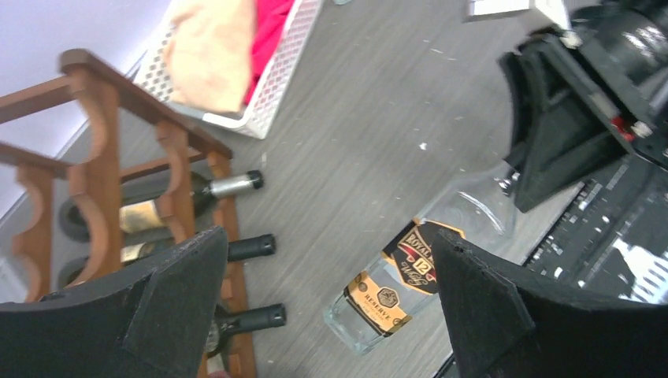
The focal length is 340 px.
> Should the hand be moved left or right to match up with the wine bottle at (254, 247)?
It's left for the wine bottle at (254, 247).
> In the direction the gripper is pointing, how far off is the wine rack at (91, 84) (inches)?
Estimated 7.3 inches.
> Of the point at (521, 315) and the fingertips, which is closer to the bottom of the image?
The point at (521, 315) is closer to the bottom edge than the fingertips.
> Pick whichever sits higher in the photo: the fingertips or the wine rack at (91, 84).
The wine rack at (91, 84) is higher in the photo.
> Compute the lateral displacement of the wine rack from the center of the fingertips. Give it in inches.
Around 8.4 inches left.
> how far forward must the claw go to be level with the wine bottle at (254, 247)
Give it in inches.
6.1 inches from the fingertips.
